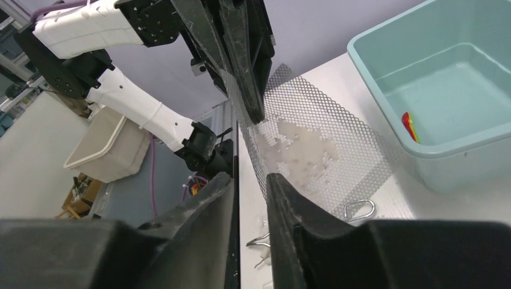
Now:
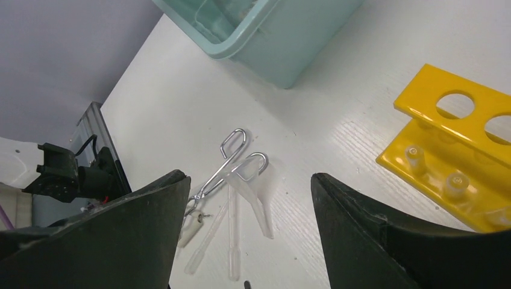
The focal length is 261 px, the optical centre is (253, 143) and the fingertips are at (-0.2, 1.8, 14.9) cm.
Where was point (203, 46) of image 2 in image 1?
[404, 138]
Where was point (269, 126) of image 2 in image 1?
[402, 214]
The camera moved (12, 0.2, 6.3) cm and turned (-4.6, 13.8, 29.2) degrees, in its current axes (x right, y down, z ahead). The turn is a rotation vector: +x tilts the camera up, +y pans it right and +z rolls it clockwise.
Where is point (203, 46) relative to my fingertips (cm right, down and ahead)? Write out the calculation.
In image 1: (404, 138)
Lens distortion: small
Without the rotation = (404, 138) rotated by (4.6, -13.8, -29.2) degrees = (309, 67)
Parallax in x = 309 - 203 = 106 px
Pixels from centre = 309 - 253 = 56 px
Depth = (focal length * move right - pixels from centre * move ahead) / parallax = (261 * 12 - 56 * 6.3) / 106 = (3132 - 352.8) / 106 = 2779.2 / 106 = 26.2 cm
Right of the camera = (x - centre x) * depth / focal length = (203 - 253) * 26.2 / 261 = -5.0 cm
Down from the camera = (y - centre y) * depth / focal length = (46 - 143) * 26.2 / 261 = -9.7 cm
From the fingertips = (right, down, depth) - fingertips = (-5.0, -9.7, 26.2) - (-0.2, 1.8, 14.9) = (-4.8, -11.5, 11.3) cm
Is that point where the fingertips would close? no
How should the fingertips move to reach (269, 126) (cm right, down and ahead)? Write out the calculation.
In image 1: (402, 214)
Lens distortion: small
Without the rotation = (402, 214) rotated by (4.6, -13.8, -29.2) degrees = (337, 129)
Parallax in x = 337 - 269 = 68 px
Pixels from centre = 337 - 253 = 84 px
Depth = (focal length * move right - pixels from centre * move ahead) / parallax = (261 * 12 - 84 * 6.3) / 68 = (3132 - 529.2) / 68 = 2602.8 / 68 = 38.3 cm
Right of the camera = (x - centre x) * depth / focal length = (269 - 253) * 38.3 / 261 = 2.3 cm
Down from the camera = (y - centre y) * depth / focal length = (126 - 143) * 38.3 / 261 = -2.5 cm
From the fingertips = (right, down, depth) - fingertips = (2.3, -2.5, 38.3) - (-0.2, 1.8, 14.9) = (2.5, -4.3, 23.4) cm
Is that point where the fingertips would close? no
